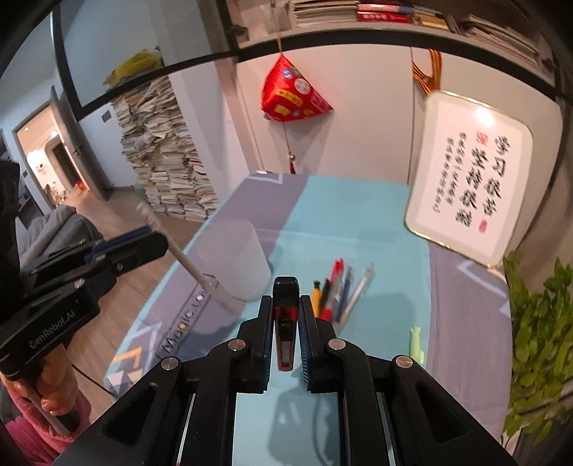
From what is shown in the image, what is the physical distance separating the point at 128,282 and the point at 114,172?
202.4 cm

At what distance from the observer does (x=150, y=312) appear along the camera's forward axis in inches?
12.57

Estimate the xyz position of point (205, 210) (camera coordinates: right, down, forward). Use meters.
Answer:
(-0.469, -0.202, 1.244)

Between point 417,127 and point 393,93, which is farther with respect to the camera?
point 417,127

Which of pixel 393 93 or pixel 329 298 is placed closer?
pixel 329 298

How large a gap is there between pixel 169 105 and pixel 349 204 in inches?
35.30

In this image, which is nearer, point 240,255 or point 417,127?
point 240,255

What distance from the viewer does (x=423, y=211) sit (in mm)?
303

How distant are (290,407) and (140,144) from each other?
1.453 metres

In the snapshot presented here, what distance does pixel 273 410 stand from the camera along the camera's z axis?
0.198 metres

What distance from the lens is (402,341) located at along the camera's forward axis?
0.222 m

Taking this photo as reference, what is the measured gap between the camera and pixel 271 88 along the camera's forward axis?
1.452 ft

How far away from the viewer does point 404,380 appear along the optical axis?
5.5 centimetres

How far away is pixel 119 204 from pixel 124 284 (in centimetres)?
151.0

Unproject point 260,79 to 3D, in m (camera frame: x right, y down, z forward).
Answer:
(-0.074, -0.506, 0.535)

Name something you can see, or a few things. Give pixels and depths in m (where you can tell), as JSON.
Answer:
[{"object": "framed calligraphy board", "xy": [469, 179], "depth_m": 0.232}, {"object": "translucent cup", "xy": [236, 258], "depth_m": 0.242}, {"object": "pen", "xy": [186, 258]}, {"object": "leafy plant", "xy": [537, 323]}, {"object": "teal mat", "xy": [358, 222], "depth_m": 0.368}]

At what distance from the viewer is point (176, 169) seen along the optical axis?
42.76 inches

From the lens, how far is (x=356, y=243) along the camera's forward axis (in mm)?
339
